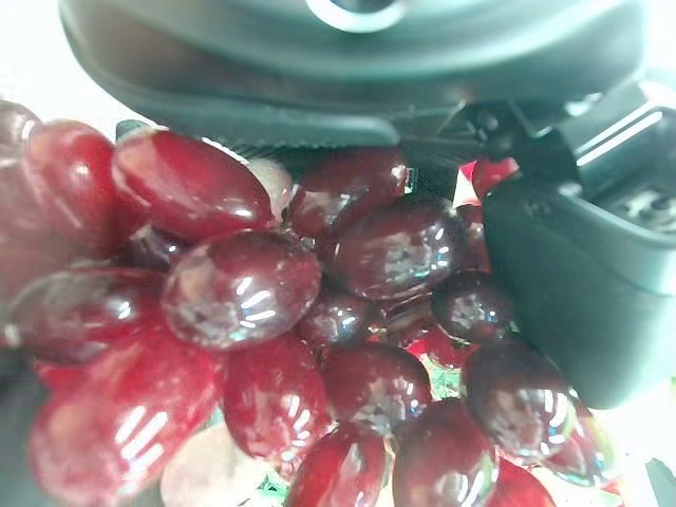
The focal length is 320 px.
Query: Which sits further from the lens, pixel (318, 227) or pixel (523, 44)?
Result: pixel (318, 227)
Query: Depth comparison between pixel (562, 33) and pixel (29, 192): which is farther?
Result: pixel (29, 192)
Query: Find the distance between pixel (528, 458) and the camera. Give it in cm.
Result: 6.2 cm
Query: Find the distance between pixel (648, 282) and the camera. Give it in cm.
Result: 4.6 cm
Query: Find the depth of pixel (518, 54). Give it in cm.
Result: 3.9 cm
